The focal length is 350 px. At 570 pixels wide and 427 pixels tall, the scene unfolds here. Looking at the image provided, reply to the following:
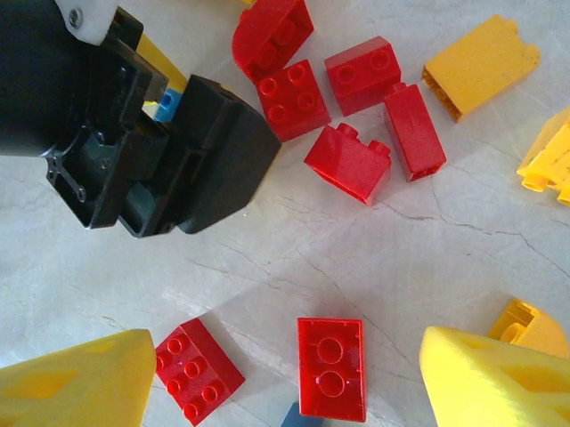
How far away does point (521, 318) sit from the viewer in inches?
6.09

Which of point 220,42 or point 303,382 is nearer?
point 303,382

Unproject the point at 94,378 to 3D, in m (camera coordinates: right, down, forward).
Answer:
(-0.036, 0.032, 0.067)

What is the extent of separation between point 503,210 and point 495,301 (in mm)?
45

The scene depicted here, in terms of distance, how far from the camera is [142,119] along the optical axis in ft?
0.402

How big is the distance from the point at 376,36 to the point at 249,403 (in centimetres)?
22.1

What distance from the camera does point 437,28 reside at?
0.183m

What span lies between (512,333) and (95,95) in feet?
0.627

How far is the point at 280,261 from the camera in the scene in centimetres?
20.2

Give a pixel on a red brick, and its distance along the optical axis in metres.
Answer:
[330,367], 0.170 metres

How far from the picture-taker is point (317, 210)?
197mm

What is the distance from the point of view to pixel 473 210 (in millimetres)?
174

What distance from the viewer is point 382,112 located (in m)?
0.189

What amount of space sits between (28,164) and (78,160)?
183 millimetres

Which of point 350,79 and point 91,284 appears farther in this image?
point 91,284

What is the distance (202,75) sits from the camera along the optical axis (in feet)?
0.729

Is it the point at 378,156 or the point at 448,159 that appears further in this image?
the point at 448,159

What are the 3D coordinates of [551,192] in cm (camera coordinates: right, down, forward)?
(12.9, -1.1, 16.5)
